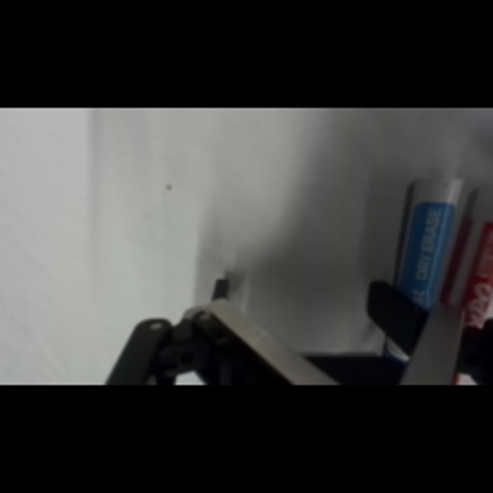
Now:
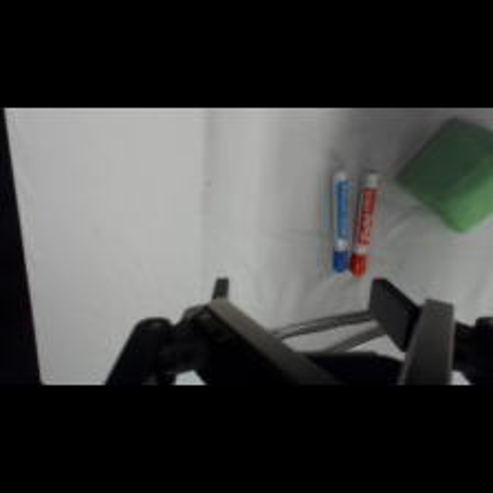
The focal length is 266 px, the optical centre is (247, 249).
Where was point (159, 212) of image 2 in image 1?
[64, 239]
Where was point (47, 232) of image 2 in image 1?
out of view
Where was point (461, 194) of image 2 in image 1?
out of view
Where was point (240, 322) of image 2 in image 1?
on the gripper
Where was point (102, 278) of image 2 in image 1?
out of view
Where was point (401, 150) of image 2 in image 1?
out of view
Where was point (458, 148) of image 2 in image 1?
out of view
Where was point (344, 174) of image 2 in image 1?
out of view
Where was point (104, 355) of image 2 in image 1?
out of view
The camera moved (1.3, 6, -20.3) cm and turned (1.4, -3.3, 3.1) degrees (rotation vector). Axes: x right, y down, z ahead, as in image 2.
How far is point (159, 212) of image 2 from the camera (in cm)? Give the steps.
Match in image 1: (64, 239)
Lens distortion: small
Corrected for the turn = (64, 239) rotated by (-1.4, 3.3, -3.1) degrees = (86, 255)
Shift in x = 86 - 159 = -73 px
Pixels from centre = 86 - 247 = -161 px
Depth = (focal length · move right - pixels from centre · move ahead) / shift = (266 · 1.3 - (-161) · (-20.3)) / (-73) = (345.8 - 3268.3) / (-73) = -2922.5 / (-73) = 40.0 cm
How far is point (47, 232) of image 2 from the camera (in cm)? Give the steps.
Match in image 1: out of view, so can't triangulate
Estimated depth ≈ 46.5 cm
